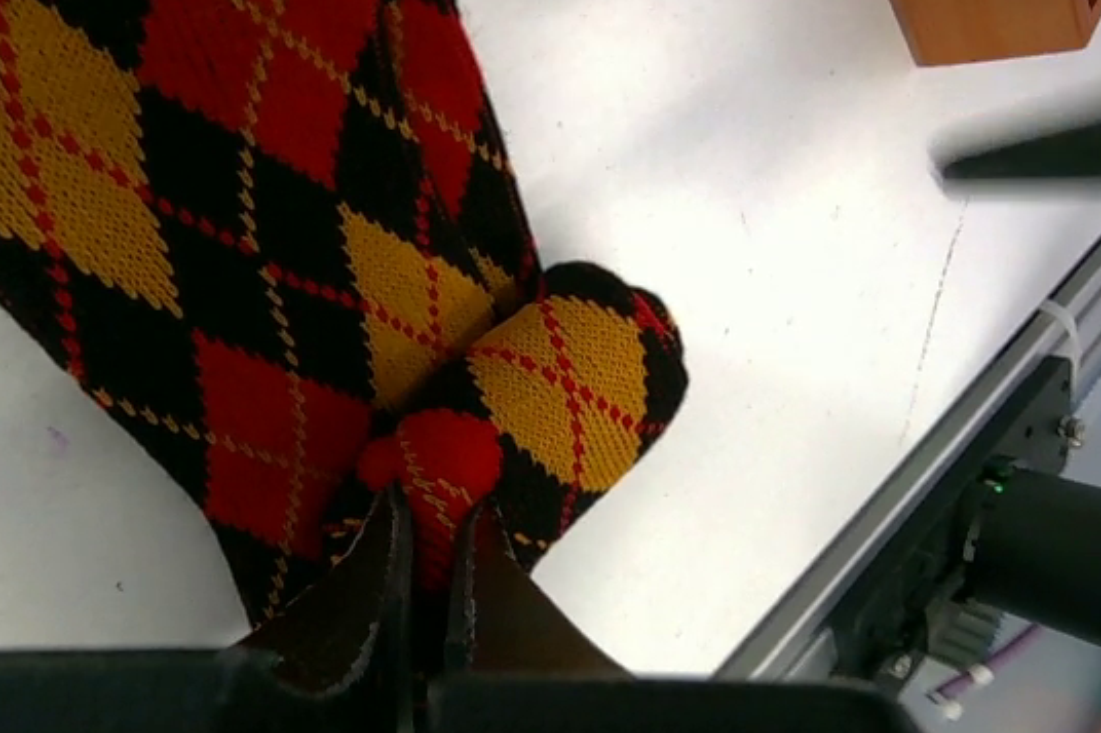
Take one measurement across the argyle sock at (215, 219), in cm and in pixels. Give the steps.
Actual span ≈ 8.7 cm
Opposite edges: (34, 338), (473, 51)
Apparent span = √((473 − 34)² + (338 − 51)²) = 524 px
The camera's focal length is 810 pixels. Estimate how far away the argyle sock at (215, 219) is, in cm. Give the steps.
Depth = focal length × actual span / apparent span = 810 × 8.7 / 524 = 13.4 cm
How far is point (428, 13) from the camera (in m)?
0.137
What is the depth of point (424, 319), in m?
0.151
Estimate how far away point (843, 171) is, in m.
0.254
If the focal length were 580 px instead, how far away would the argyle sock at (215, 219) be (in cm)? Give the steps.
Depth = focal length × actual span / apparent span = 580 × 8.7 / 524 = 9.6 cm
